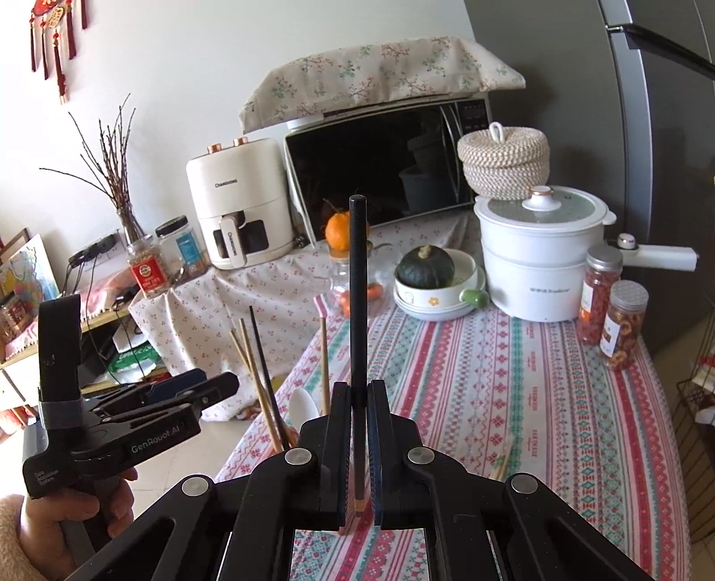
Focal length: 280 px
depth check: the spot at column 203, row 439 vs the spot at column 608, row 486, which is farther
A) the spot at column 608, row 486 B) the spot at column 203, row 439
B
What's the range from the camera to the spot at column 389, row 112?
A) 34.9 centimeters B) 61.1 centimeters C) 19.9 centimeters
B
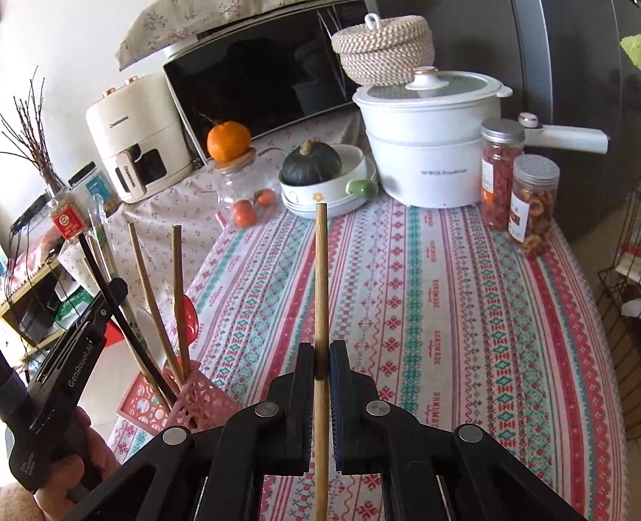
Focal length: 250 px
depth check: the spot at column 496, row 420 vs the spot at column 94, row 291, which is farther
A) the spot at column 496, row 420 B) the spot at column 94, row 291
B
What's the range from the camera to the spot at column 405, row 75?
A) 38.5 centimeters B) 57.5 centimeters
A
